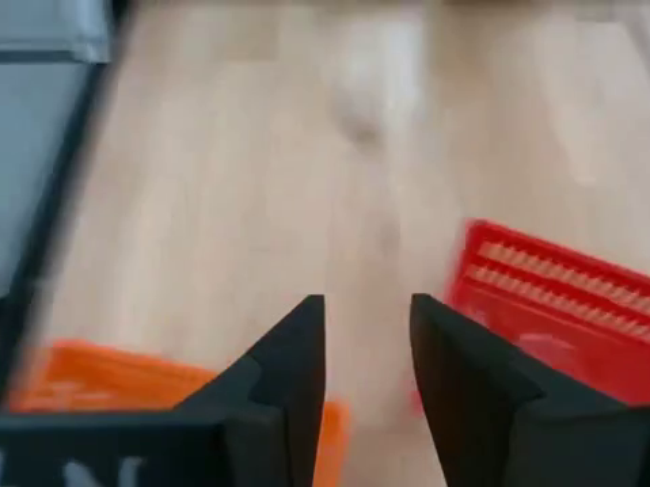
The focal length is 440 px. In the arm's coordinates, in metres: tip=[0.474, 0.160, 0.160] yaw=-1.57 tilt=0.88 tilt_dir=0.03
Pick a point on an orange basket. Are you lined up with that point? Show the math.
Orange basket: pixel (135, 388)
Going straight down, the gripper lands at: (363, 421)
Gap right in the picture ≈ -0.115 m
Gap up in the picture ≈ 0.008 m
Picture right, in the arm's axes = (cos(yaw), sin(yaw)) = (cos(-1.57), sin(-1.57)) = (0.001, -1.000)
Picture up, in the arm's axes = (-sin(yaw), cos(yaw)) = (1.000, 0.001)
Move = gap right * picture right + gap up * picture up = -0.115 * (0.001, -1.000) + 0.008 * (1.000, 0.001) = (0.008, 0.115) m
Goal = tip + move = (0.474, 0.160) + (0.008, 0.115) = (0.482, 0.275) m
Distance to move = sqrt(0.008^2 + 0.115^2) = 0.115 m
Lined up (within 0.02 m)? 0.115 >= 0.02, so no
